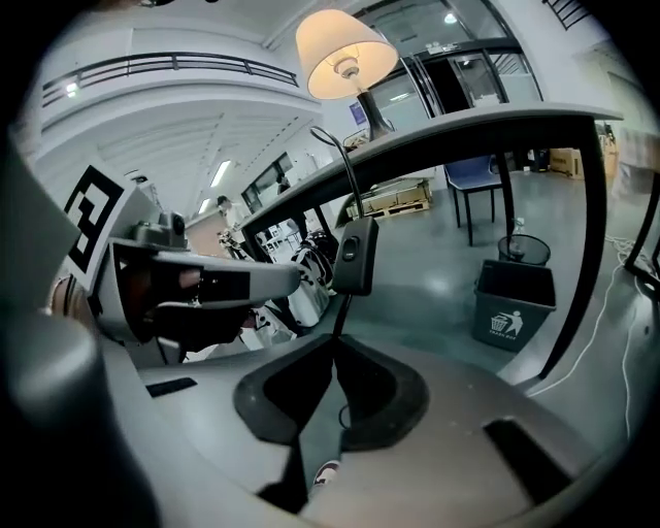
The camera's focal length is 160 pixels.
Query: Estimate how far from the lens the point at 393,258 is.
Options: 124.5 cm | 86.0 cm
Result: 124.5 cm
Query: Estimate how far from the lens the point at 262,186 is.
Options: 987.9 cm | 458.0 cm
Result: 458.0 cm
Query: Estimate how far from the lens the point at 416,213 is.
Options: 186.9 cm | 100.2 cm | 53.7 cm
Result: 186.9 cm
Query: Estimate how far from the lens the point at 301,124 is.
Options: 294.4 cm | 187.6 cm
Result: 294.4 cm
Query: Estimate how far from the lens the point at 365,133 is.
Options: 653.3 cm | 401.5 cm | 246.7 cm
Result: 246.7 cm
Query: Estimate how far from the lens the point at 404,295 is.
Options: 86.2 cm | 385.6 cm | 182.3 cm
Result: 86.2 cm
